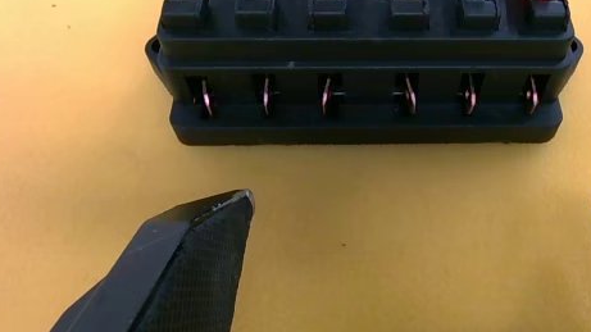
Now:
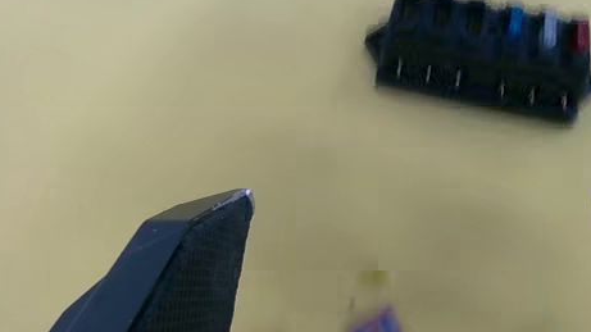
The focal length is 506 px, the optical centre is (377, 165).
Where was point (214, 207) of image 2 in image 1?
on the gripper
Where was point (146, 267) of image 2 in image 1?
on the gripper
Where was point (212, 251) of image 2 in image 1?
on the gripper
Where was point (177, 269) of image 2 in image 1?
on the gripper
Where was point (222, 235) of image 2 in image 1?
on the gripper
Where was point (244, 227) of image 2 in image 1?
on the gripper
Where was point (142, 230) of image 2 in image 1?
on the gripper
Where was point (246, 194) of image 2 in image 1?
on the gripper
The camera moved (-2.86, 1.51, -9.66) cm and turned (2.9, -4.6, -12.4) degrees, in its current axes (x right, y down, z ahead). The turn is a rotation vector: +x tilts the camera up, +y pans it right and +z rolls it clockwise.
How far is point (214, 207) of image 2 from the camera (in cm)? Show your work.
In image 1: it moves with the camera, so can't triangulate
Estimated depth ≈ 8.4 cm
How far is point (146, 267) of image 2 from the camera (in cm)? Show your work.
In image 1: it moves with the camera, so can't triangulate
Estimated depth ≈ 6.5 cm
